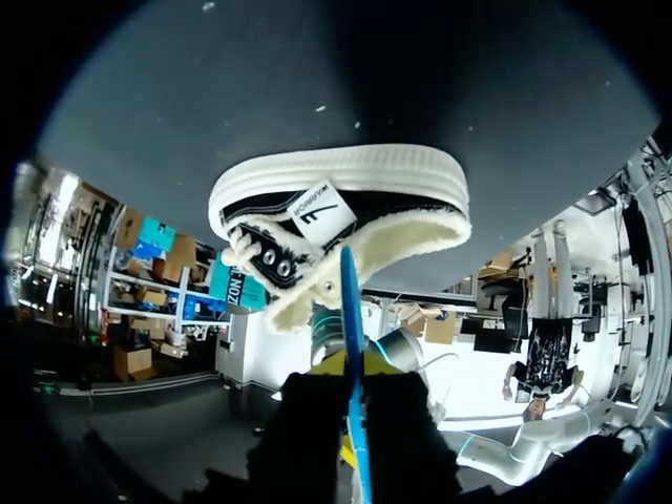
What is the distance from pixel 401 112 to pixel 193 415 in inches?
156.69

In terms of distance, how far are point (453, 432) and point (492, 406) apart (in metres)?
0.781

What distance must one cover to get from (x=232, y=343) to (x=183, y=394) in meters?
1.341

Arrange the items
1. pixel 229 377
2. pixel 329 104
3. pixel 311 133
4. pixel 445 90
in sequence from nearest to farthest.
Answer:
pixel 445 90, pixel 329 104, pixel 311 133, pixel 229 377

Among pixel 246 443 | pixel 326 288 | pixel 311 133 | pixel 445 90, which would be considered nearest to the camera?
pixel 445 90

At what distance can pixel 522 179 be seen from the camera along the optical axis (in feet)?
0.386

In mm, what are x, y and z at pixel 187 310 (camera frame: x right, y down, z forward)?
(-2268, 581, 2401)

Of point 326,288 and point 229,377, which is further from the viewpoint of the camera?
point 229,377

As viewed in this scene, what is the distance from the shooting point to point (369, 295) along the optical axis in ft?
4.939

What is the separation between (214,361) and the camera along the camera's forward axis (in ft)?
10.915

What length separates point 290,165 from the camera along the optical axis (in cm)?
14.6

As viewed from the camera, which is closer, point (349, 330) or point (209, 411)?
point (349, 330)

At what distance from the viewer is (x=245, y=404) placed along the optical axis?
3103 millimetres

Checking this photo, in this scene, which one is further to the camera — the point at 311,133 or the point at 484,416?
the point at 484,416

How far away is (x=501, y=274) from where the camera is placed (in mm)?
1927

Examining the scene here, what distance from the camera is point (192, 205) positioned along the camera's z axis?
0.261 m

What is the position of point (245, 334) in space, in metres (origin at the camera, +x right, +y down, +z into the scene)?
(-1.782, 1.113, 3.294)

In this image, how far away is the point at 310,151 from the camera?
0.143 meters

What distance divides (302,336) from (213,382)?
6.436 ft

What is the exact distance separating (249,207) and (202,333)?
11.730 feet

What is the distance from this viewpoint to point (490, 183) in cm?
13.7

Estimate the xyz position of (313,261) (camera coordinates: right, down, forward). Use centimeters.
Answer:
(-2.4, -0.4, 13.8)

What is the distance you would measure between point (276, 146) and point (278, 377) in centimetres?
390.8
